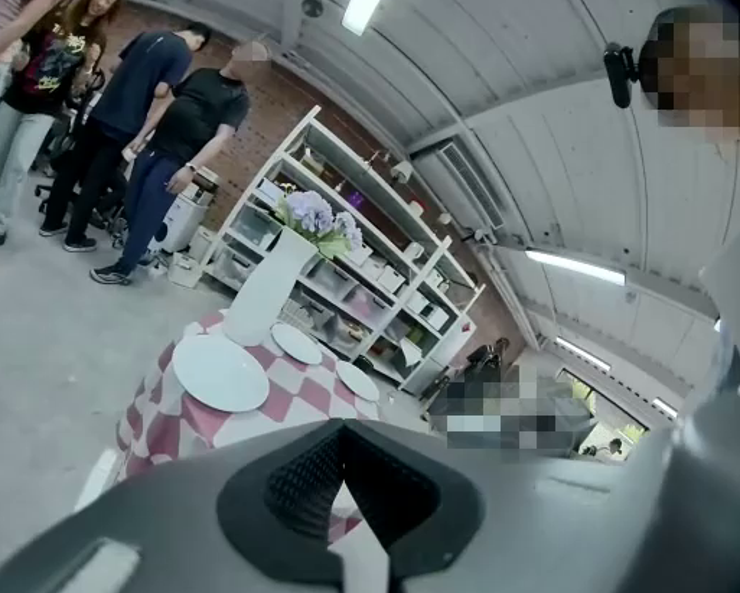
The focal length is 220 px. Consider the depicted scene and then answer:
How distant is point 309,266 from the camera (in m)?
2.130

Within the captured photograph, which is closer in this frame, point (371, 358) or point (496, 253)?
point (371, 358)

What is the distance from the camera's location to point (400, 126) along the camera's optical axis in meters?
2.529

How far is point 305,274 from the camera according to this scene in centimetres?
212.9

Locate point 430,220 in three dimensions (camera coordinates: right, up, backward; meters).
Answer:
(0.894, 1.121, -3.131)

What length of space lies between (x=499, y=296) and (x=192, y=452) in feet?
16.434

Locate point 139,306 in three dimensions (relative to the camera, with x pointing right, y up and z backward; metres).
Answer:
(-1.397, -0.029, -0.906)

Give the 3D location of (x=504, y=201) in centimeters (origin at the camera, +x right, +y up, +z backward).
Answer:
(174.7, 124.4, -256.4)

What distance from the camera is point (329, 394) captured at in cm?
43.4

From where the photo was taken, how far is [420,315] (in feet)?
9.324

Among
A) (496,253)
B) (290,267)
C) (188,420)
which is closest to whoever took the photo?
(188,420)

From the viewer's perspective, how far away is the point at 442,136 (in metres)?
2.106

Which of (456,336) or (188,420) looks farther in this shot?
(456,336)

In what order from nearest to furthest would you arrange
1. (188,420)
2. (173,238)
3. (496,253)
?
(188,420) → (173,238) → (496,253)

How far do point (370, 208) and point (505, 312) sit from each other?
12.291 feet

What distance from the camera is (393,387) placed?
118.01 inches

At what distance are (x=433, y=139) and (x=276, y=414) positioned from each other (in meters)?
2.916

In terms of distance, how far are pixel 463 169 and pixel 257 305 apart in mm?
2743

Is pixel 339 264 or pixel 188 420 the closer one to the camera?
pixel 188 420

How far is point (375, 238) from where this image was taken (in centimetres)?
246.2

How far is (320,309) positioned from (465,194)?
223.8 centimetres

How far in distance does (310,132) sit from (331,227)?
2185 millimetres

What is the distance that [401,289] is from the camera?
271.1 cm
